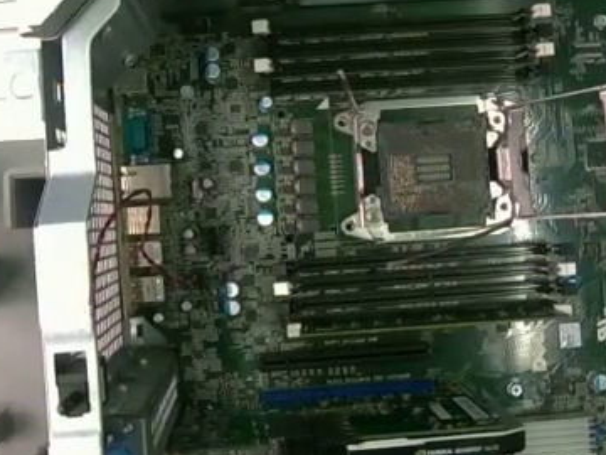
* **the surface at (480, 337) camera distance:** 0.365 metres
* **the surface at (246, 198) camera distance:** 0.354 metres
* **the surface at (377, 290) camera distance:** 0.359 metres
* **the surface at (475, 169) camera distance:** 0.359 metres
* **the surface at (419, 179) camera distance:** 0.358 metres
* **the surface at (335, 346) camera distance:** 0.358 metres
